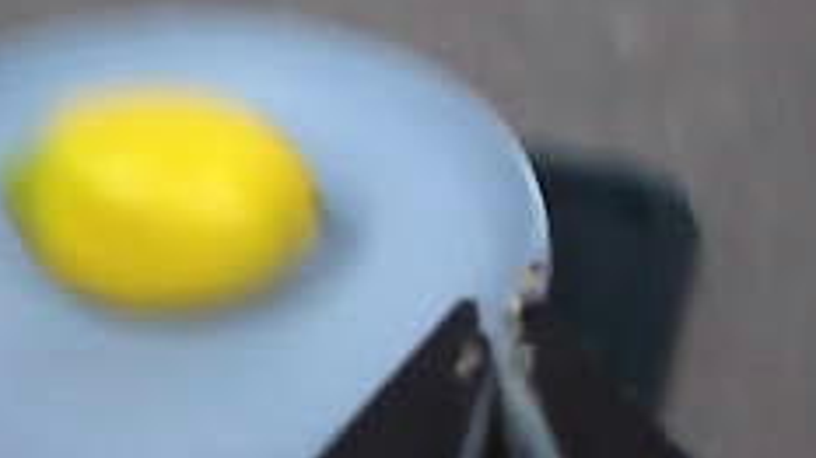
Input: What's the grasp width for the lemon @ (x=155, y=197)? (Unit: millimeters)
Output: 75 mm
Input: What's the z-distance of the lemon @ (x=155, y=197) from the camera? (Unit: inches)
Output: 15.0 in
